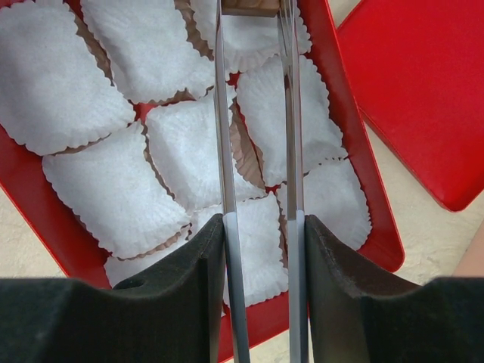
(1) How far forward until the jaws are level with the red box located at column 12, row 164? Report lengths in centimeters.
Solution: 4.1 cm.
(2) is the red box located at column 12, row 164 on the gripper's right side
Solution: No.
